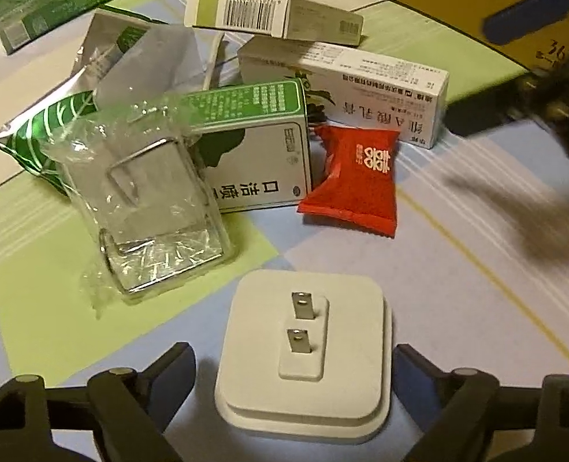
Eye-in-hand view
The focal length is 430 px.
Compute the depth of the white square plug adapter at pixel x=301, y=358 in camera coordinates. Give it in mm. 132
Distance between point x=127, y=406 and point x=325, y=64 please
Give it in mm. 202
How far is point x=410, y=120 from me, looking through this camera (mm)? 225
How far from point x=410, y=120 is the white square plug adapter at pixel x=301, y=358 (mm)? 151
